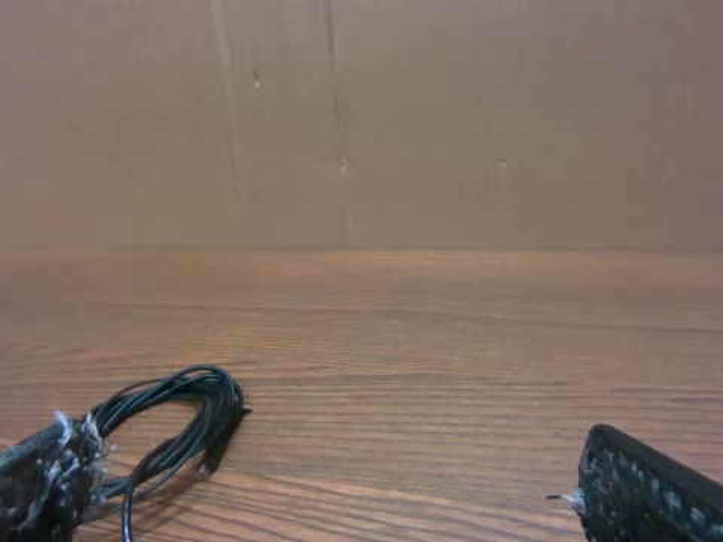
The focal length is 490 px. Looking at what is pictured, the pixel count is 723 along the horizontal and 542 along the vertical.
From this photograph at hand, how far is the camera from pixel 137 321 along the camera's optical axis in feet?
1.720

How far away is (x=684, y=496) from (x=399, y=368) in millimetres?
352

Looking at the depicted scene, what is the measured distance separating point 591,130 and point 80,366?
57.9 centimetres

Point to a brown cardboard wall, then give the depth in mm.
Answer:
[350,122], 589 mm

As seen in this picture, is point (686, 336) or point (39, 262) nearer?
point (686, 336)

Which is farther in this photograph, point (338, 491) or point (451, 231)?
point (451, 231)

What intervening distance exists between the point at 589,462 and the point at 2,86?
33.13 inches

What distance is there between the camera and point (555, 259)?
57.5 cm

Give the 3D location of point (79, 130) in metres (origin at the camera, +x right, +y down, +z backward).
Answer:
(-0.395, -0.197, -0.666)

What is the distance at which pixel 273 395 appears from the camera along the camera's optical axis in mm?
397

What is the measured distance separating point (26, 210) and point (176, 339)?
45.6 centimetres

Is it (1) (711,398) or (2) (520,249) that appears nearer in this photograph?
(1) (711,398)

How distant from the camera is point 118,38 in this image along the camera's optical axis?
0.601m

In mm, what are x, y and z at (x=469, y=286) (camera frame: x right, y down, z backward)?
(116, 17, -535)

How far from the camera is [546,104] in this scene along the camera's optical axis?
53.7cm

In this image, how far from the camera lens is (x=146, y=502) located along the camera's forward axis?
1.019 feet

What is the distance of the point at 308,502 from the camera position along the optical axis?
11.89 inches

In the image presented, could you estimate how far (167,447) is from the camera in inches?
12.86
